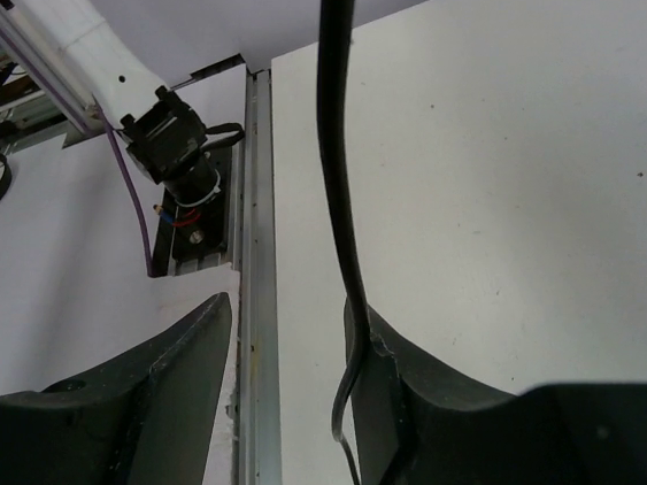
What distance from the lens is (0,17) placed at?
0.637 meters

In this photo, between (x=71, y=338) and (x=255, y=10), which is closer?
(x=71, y=338)

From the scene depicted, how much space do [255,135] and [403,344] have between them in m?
0.592

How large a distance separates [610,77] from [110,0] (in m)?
0.694

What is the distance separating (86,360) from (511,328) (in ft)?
1.450

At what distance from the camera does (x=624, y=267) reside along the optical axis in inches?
14.36

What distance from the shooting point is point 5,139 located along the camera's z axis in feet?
3.035

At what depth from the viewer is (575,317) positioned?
1.158 feet

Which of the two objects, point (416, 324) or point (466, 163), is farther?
point (466, 163)

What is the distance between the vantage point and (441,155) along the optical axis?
1.644 feet

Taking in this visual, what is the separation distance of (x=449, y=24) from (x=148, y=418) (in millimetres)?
699

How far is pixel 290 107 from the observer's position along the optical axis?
0.654 meters

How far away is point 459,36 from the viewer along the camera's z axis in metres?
0.626

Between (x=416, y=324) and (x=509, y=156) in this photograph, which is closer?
(x=416, y=324)

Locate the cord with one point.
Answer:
(334, 146)

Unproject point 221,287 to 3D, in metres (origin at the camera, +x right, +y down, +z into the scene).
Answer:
(-0.112, 0.050, 0.487)

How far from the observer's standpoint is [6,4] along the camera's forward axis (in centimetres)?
64.5

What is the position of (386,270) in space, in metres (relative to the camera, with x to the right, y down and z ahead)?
(0.060, 0.027, 0.434)
